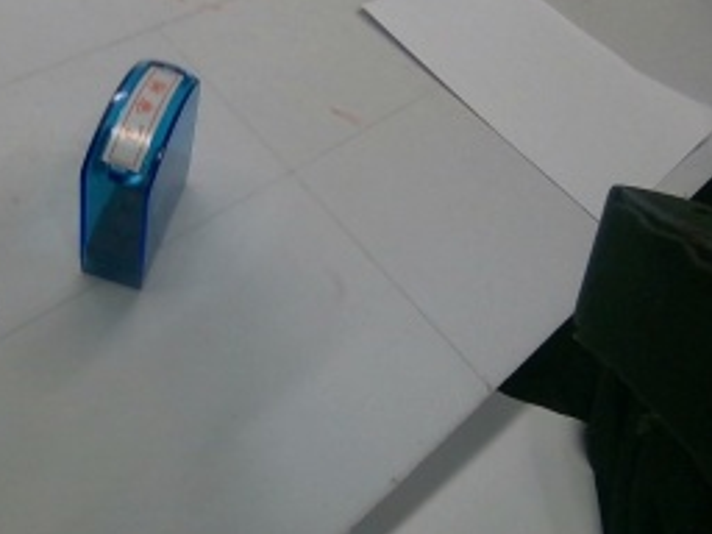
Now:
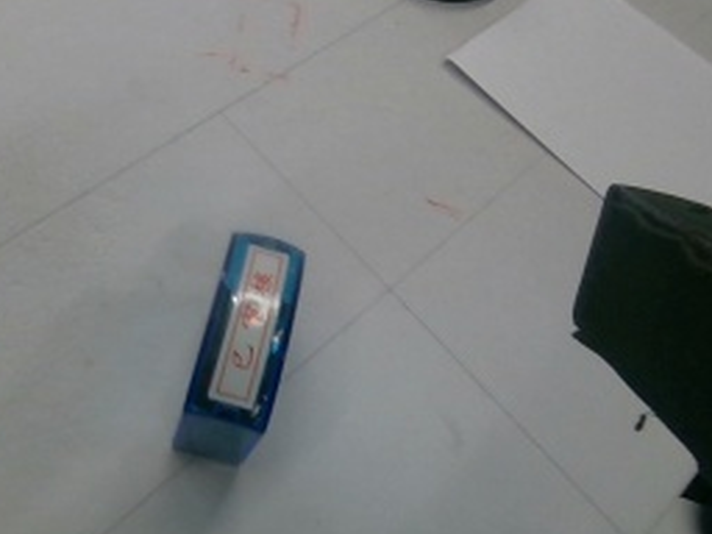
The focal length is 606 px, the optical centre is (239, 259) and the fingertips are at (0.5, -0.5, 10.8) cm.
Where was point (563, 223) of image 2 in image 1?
[451, 139]
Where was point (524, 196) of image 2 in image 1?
[418, 114]
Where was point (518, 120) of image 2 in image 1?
[419, 59]
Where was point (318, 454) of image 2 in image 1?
[212, 288]
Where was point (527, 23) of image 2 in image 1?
out of view
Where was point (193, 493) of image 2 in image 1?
[97, 307]
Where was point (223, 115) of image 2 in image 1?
[159, 30]
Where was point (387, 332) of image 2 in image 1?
[286, 203]
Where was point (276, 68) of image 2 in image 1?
[210, 0]
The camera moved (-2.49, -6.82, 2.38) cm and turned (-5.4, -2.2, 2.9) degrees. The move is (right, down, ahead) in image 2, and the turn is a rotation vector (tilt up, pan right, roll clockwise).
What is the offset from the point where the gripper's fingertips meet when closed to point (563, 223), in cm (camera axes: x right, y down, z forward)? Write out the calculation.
Match in image 1: (451, 139)
Lens distortion: small
Without the rotation = (451, 139) rotated by (5.4, 2.2, -2.9) degrees = (475, 64)
Disparity in y = 64 - 223 = -159 px
Pixels from centre = 64 - 259 = -195 px
Depth = (focal length * move down - pixels from centre * move ahead) / disparity = (606 * (-6.82) - (-195) * 2.38) / (-159) = (-4132.92 - (-464.1)) / (-159) = -3668.82 / (-159) = 23.1 cm
Right of the camera ~ 12.5 cm
Down from the camera ~ -1.4 cm
From the fingertips = (right, down, depth) - fingertips = (12.5, -1.4, 23.1) - (0.5, -0.5, 10.8) = (12.0, -0.9, 12.3) cm
Between the fingers? no
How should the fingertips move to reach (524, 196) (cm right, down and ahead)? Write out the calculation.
Match in image 1: (418, 114)
Lens distortion: small
Without the rotation = (418, 114) rotated by (5.4, 2.2, -2.9) degrees = (440, 40)
Disparity in y = 40 - 196 = -156 px
Pixels from centre = 40 - 259 = -219 px
Depth = (focal length * move down - pixels from centre * move ahead) / disparity = (606 * (-6.82) - (-219) * 2.38) / (-156) = (-4132.92 - (-521.22)) / (-156) = -3611.7 / (-156) = 23.2 cm
Right of the camera = (x - centre x) * depth / focal length = (524 - 239) * 23.2 / 606 = 10.9 cm
Down from the camera = (y - centre y) * depth / focal length = (196 - 259) * 23.2 / 606 = -2.4 cm
From the fingertips = (right, down, depth) - fingertips = (10.9, -2.4, 23.2) - (0.5, -0.5, 10.8) = (10.4, -1.9, 12.4) cm
Between the fingers? no
